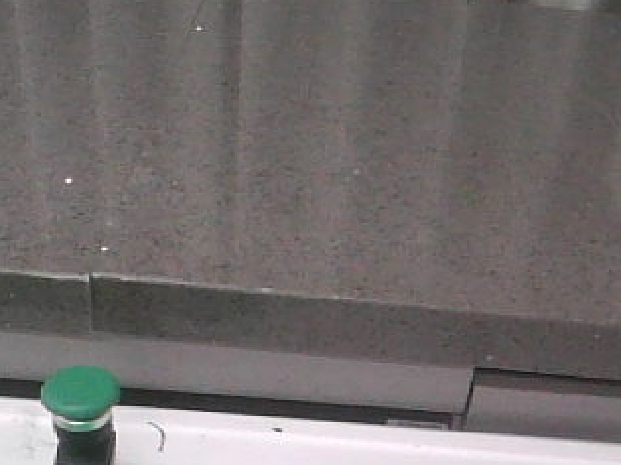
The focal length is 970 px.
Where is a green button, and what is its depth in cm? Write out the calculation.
Location: (79, 393)
Edges: (42, 394), (119, 394)
Size in pixels = 119 - 42 = 77 px
True size ~ 3.7 cm
Depth = focal length * true size / size in pixels = 970 * 3.7 / 77 = 46.6 cm
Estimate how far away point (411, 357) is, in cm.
56.8
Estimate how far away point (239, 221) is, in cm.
60.3
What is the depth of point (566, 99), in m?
0.837
